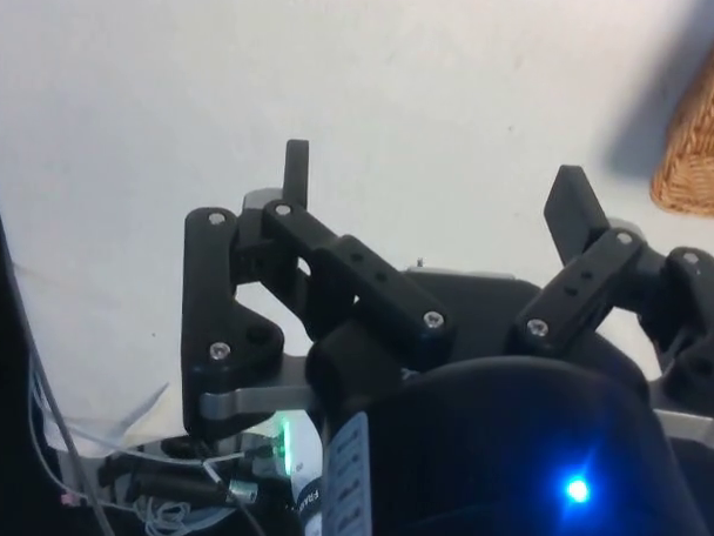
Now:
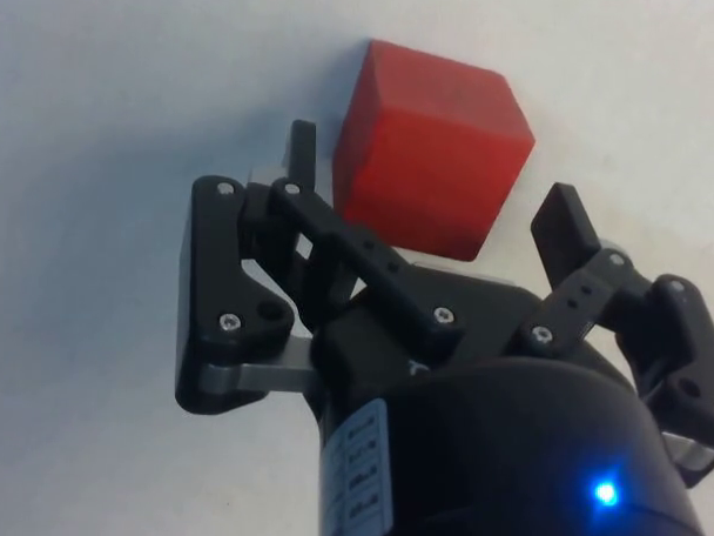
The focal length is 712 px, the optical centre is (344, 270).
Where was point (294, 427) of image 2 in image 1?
[215, 94]
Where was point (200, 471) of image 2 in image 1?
[170, 147]
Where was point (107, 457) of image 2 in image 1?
[107, 148]
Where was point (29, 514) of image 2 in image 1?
[76, 209]
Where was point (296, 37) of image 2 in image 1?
out of view
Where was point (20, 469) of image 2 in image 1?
[57, 170]
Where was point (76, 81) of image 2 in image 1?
out of view
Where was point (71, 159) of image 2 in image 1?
out of view
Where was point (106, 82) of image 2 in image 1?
out of view
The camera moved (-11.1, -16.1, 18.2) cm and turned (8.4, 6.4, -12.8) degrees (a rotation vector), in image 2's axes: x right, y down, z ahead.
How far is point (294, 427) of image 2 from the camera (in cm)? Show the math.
Same point in image 1: (215, 94)
Lens distortion: small
Corrected for the turn = (215, 94) rotated by (-8.4, -6.4, 12.8) degrees = (167, 165)
Disparity in y = 165 - 427 = -262 px
Pixels from centre = 165 - 270 = -105 px
Depth = (focal length × move down - pixels from centre × move ahead) / disparity = (712 × (-16.1) - (-105) × 18.2) / (-262) = (-11463.2 - (-1911)) / (-262) = -9552.2 / (-262) = 36.5 cm
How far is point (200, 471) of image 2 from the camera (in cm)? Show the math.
Same point in image 1: (170, 147)
Lens distortion: small
Corrected for the turn = (170, 147) rotated by (-8.4, -6.4, 12.8) degrees = (108, 205)
Disparity in y = 205 - 471 = -266 px
Pixels from centre = 205 - 270 = -65 px
Depth = (focal length × move down - pixels from centre × move ahead) / disparity = (712 × (-16.1) - (-65) × 18.2) / (-266) = (-11463.2 - (-1183)) / (-266) = -10280.2 / (-266) = 38.6 cm
